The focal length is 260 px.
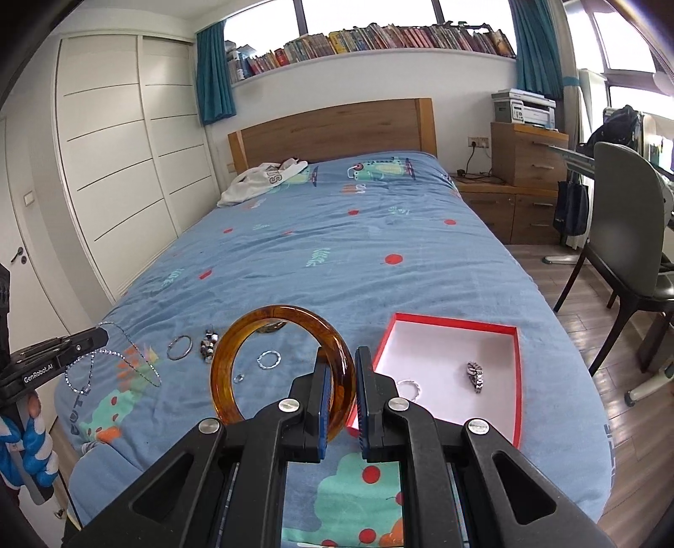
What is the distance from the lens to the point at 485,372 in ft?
1.065

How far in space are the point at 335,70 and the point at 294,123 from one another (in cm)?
52.1

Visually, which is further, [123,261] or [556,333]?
[123,261]

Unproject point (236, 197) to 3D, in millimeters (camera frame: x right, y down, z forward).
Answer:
(-674, -573, 1485)

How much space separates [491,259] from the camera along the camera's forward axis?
572 millimetres

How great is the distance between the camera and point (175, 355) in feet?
1.511

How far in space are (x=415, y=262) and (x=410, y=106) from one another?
4.881ft

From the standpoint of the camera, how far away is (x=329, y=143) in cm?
167.9

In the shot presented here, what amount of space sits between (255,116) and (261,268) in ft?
5.514

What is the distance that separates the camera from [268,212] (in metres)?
1.133

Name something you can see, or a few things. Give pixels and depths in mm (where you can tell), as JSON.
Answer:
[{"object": "red tray", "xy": [459, 327], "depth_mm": 377}, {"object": "silver ring", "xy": [410, 388]}, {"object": "necklace", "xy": [122, 358]}, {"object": "chair", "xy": [628, 236]}, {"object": "twisted ring", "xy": [268, 359]}]

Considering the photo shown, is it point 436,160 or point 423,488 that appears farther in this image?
point 436,160

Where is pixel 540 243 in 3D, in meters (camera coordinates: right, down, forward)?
(1.450, -0.326, 1.488)

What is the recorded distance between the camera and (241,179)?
1.596 meters

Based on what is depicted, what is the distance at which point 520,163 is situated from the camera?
123.1 centimetres

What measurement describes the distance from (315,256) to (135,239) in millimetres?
1277

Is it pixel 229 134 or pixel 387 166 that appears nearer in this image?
pixel 387 166

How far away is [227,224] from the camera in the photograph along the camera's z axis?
112.4cm
